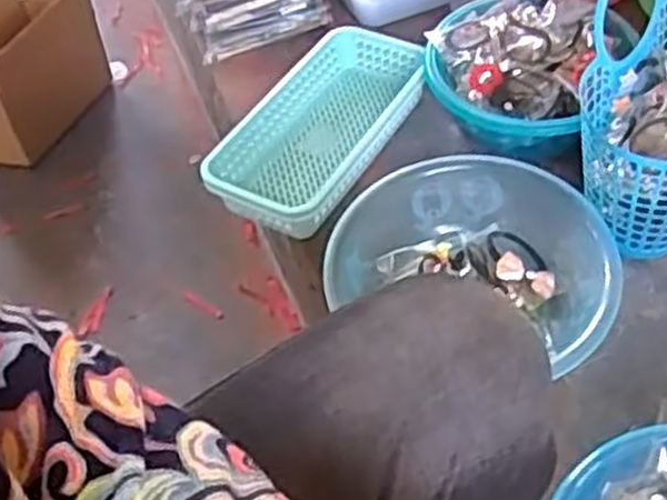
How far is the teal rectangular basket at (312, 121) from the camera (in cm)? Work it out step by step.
Opposite edges: (405, 42), (241, 217)
Actual size ≈ 24.9 cm
Size in pixels = sqrt((405 - 241)^2 + (217 - 42)^2) = 240 px
Focal length ≈ 880 px
Depth = focal length * actual size / size in pixels = 880 * 24.9 / 240 = 91.3 cm
